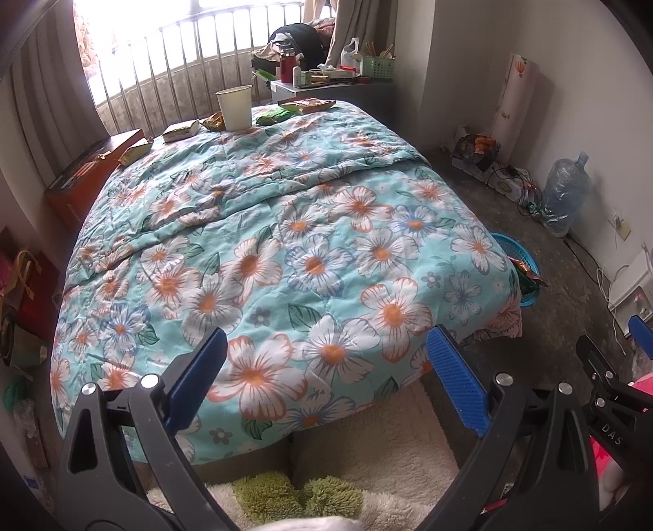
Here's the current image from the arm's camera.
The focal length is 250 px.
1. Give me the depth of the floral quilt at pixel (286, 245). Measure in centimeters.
About 25.7 centimeters from the camera.
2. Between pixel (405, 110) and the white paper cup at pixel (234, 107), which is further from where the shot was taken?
It's pixel (405, 110).
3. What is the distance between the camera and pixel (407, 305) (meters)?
0.206 meters from the camera.
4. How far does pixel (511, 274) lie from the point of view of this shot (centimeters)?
About 23.4 centimeters.
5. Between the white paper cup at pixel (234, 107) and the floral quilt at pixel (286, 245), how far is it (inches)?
roughly 12.9 inches
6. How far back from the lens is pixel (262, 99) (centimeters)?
Somewhere near 199.7 centimeters.
